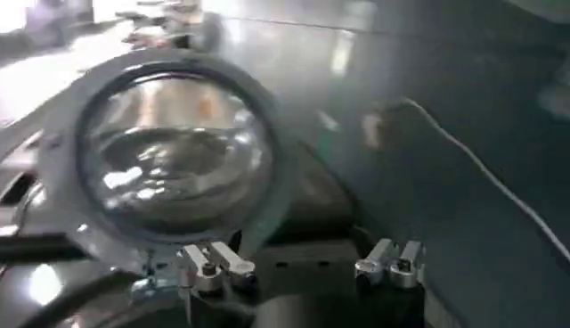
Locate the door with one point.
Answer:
(174, 151)

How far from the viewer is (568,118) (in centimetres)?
38.0
